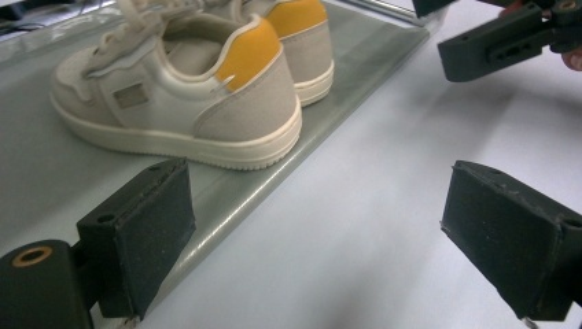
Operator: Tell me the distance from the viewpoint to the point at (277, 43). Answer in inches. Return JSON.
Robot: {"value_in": 6}
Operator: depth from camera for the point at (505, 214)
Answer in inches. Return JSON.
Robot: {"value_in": 3}
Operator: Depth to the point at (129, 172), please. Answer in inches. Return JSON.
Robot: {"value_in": 7}
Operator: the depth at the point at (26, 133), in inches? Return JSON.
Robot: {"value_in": 8}
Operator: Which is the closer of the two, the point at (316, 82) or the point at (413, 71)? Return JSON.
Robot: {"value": "point at (316, 82)"}
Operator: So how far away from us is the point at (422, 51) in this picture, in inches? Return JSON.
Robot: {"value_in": 11}
